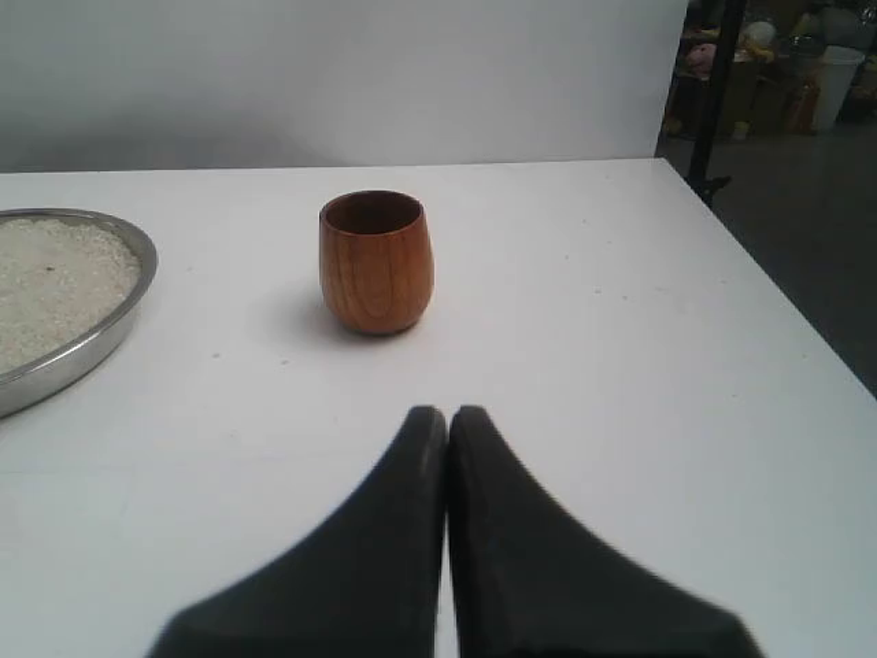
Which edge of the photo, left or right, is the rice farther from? right
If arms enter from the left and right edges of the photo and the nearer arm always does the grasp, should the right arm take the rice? no
